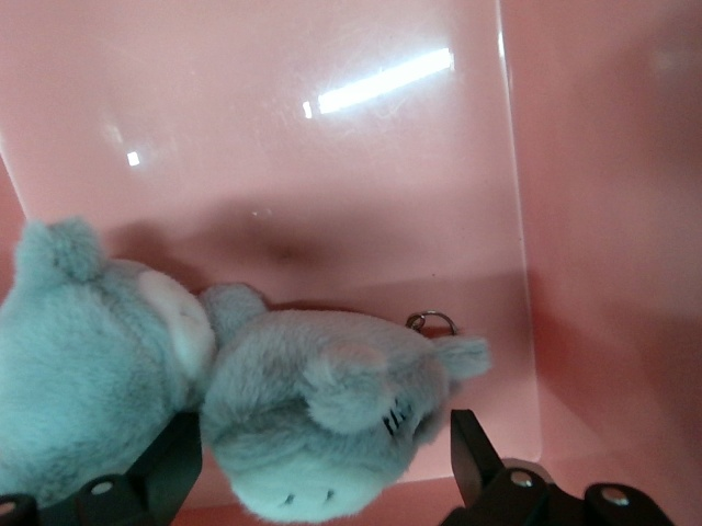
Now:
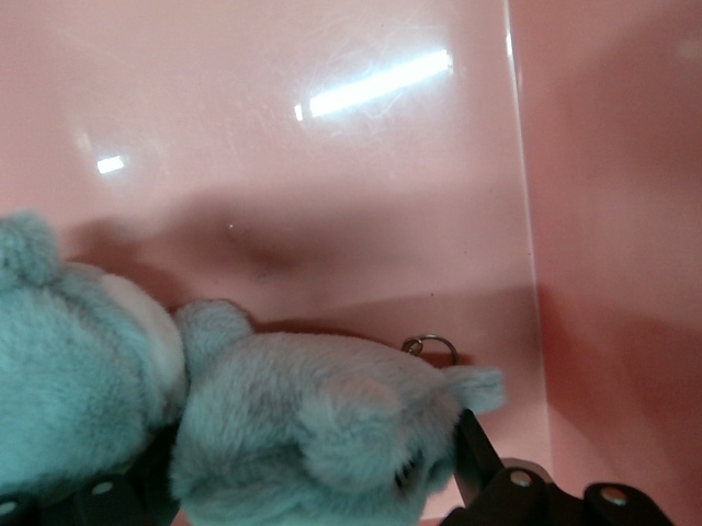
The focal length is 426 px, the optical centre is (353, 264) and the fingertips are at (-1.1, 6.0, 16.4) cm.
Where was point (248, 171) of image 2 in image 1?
[271, 165]
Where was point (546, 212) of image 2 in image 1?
[535, 204]
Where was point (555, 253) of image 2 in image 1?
[542, 241]
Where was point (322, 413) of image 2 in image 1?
[322, 371]
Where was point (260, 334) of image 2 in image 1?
[273, 312]
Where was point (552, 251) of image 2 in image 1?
[540, 239]
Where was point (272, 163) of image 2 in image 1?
[293, 158]
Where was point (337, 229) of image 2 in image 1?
[347, 218]
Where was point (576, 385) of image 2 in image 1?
[560, 358]
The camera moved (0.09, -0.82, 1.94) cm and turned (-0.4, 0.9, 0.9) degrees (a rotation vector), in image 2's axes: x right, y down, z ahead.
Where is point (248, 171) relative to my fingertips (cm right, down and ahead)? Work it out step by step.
In image 1: (271, 165)
Lens distortion: small
Without the rotation = (271, 165) rotated by (0.4, -0.9, -0.9) degrees = (262, 163)
Shift in x = 262 - 248 = 14 px
Pixels from centre = 262 - 353 = -91 px
Depth = (focal length × move right - pixels from centre × move ahead) / shift = (426 × 0.09 - (-91) × 1.94) / 14 = (38.34 - (-176.54)) / 14 = 214.88 / 14 = 15.3 cm
Right of the camera = (x - centre x) × depth / focal length = (248 - 353) × 15.3 / 426 = -3.8 cm
Down from the camera = (y - centre y) × depth / focal length = (171 - 264) × 15.3 / 426 = -3.3 cm
From the fingertips = (right, down, depth) - fingertips = (-3.8, -3.3, 15.3) - (-1.1, 6.0, 16.4) = (-2.7, -9.3, -1.1) cm
Would closing now pinch that exact spot? no
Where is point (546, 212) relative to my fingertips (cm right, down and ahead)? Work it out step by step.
In image 1: (535, 204)
Lens distortion: small
Without the rotation = (535, 204) rotated by (0.4, -0.9, -0.9) degrees = (526, 199)
Shift in x = 526 - 546 = -20 px
Pixels from centre = 526 - 353 = 173 px
Depth = (focal length × move right - pixels from centre × move ahead) / shift = (426 × 0.09 - 173 × 1.94) / (-20) = (38.34 - 335.62) / (-20) = -297.28 / (-20) = 14.9 cm
Right of the camera = (x - centre x) × depth / focal length = (546 - 353) × 14.9 / 426 = 6.8 cm
Down from the camera = (y - centre y) × depth / focal length = (212 - 264) × 14.9 / 426 = -1.8 cm
From the fingertips = (right, down, depth) - fingertips = (6.8, -1.8, 14.9) - (-1.1, 6.0, 16.4) = (7.9, -7.8, -1.5) cm
Would closing now pinch that exact spot? no
